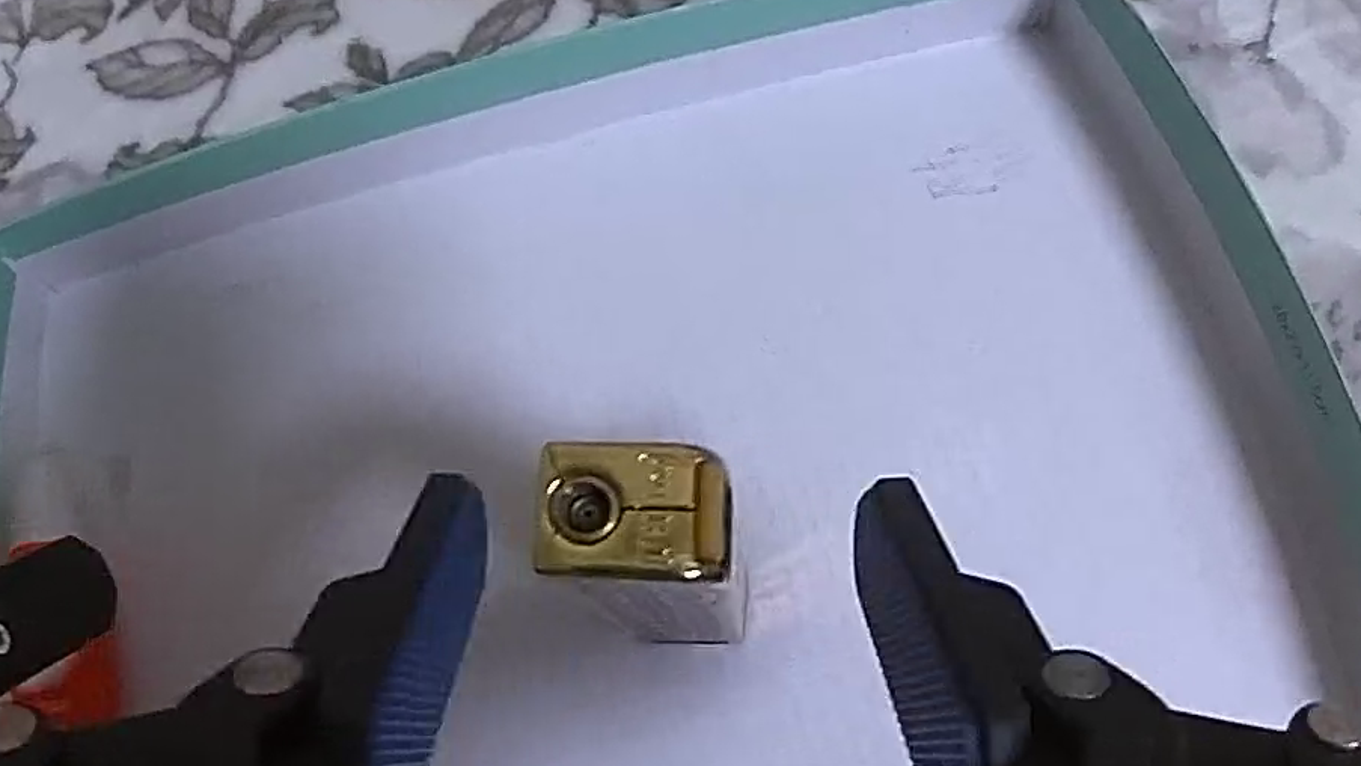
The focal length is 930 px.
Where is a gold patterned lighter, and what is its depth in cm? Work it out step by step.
Position in the image: (630, 520)
Endpoints: (534, 542), (734, 542)
Size in pixels = 734 - 534 = 200 px
Real size ≈ 2.2 cm
Depth = focal length × real size / size in pixels = 930 × 2.2 / 200 = 10.2 cm
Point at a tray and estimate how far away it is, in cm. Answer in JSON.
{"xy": [924, 220], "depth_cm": 20.0}
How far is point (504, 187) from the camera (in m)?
0.216
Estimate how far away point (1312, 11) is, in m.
0.223
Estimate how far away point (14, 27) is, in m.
0.278
